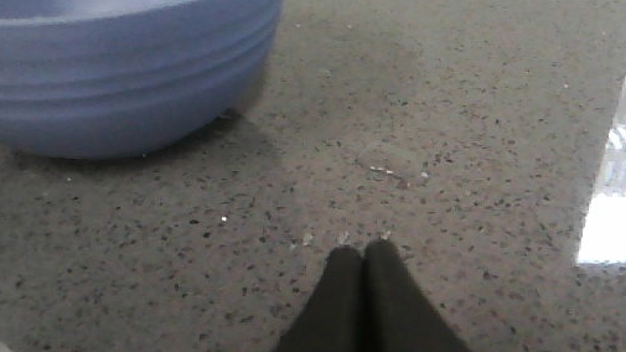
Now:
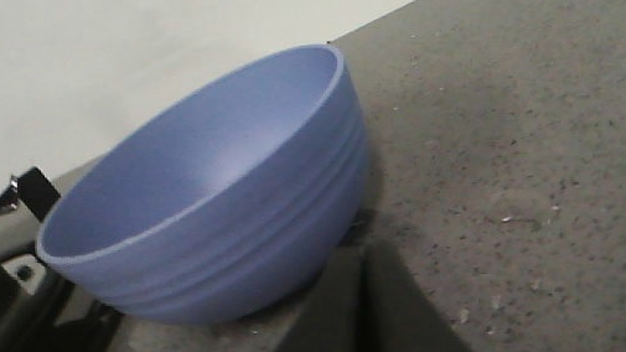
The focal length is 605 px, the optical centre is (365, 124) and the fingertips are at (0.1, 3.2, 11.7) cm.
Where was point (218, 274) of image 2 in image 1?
[64, 100]
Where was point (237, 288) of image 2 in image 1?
[77, 124]
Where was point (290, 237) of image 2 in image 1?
[161, 97]
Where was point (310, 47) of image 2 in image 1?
out of view
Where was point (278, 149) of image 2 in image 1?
out of view
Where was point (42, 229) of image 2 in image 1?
out of view
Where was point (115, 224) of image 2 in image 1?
out of view
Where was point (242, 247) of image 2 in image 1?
[108, 84]
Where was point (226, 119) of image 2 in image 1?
out of view
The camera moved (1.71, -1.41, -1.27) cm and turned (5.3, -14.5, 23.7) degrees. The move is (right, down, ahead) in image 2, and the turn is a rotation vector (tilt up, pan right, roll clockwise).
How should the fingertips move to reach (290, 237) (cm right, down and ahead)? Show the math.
Match in image 1: (161, 97)
Lens distortion: small
With the camera's turn undone = (161, 97) rotated by (-5.3, 14.5, -23.7) degrees = (334, 202)
Parallax in x = 334 - 290 = 44 px
Pixels from centre = 334 - 365 = -31 px
Depth = (focal length * move right - pixels from centre * move ahead) / parallax = (605 * 1.71 - (-31) * (-1.27)) / 44 = (1034.55 - 39.37) / 44 = 995.18 / 44 = 22.6 cm
Right of the camera = (x - centre x) * depth / focal length = (290 - 365) * 22.6 / 605 = -2.8 cm
Down from the camera = (y - centre y) * depth / focal length = (237 - 124) * 22.6 / 605 = 4.2 cm
From the fingertips = (right, down, depth) - fingertips = (-2.8, 4.2, 22.6) - (0.1, 3.2, 11.7) = (-2.9, 1.0, 10.9) cm
Between the fingers? no
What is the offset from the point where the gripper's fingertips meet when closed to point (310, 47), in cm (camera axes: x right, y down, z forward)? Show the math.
Match in image 1: out of view, so can't triangulate
Estimated depth ~ 28.9 cm
Right of the camera = (x - centre x) * depth / focal length = (310 - 365) * 28.9 / 605 = -2.6 cm
Down from the camera = (y - centre y) * depth / focal length = (47 - 124) * 28.9 / 605 = -3.7 cm
From the fingertips = (right, down, depth) - fingertips = (-2.6, -3.7, 28.9) - (0.1, 3.2, 11.7) = (-2.7, -6.9, 17.2) cm
Between the fingers? no
